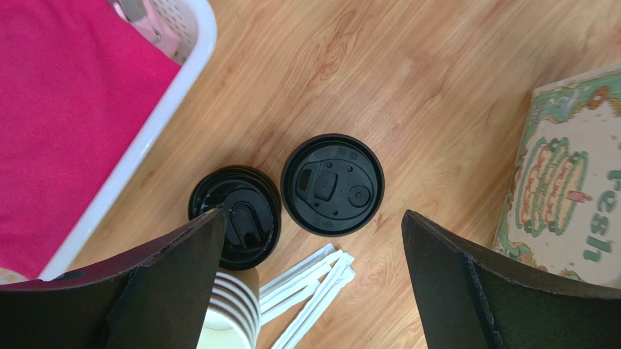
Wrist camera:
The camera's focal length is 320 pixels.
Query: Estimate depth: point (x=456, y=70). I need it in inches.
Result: About 13.9 in from the camera.
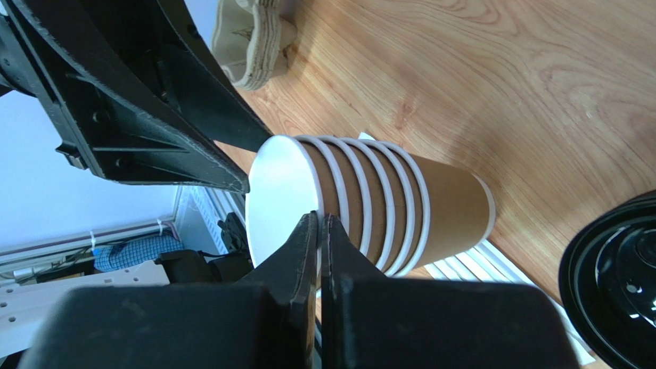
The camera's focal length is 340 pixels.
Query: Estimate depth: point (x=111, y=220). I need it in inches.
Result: About 29.3 in from the camera.
